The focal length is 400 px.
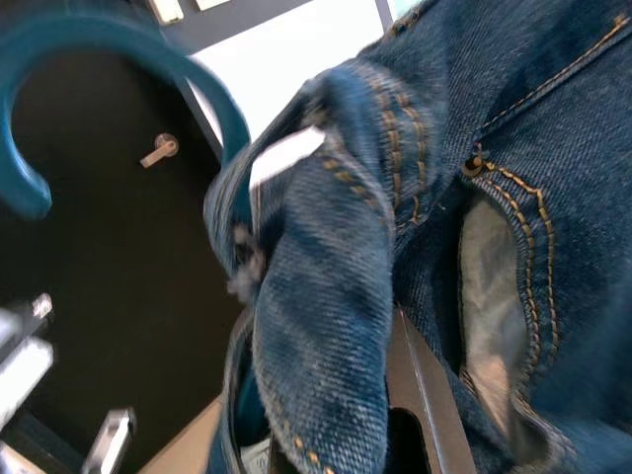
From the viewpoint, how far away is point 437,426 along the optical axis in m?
0.065

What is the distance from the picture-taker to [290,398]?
0.212ft

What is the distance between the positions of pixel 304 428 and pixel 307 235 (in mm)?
31

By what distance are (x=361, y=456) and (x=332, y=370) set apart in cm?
1.3

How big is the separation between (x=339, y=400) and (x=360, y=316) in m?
0.013

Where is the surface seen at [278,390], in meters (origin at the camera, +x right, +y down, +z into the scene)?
(-0.006, 0.027, 0.066)

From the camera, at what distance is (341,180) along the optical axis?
7.2 centimetres

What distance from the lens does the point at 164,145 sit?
37.50 inches

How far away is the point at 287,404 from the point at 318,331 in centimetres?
1.3

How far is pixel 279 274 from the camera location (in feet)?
0.232

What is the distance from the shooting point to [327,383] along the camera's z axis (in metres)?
0.062

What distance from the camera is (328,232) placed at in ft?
0.229

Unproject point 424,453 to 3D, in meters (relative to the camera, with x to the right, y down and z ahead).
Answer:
(0.017, 0.035, 0.063)

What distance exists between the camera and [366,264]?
0.068 m

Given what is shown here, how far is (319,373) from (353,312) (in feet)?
0.036

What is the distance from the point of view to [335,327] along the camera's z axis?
0.065 m

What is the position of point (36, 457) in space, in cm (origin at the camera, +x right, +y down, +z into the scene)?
(-65.2, 53.4, 93.9)
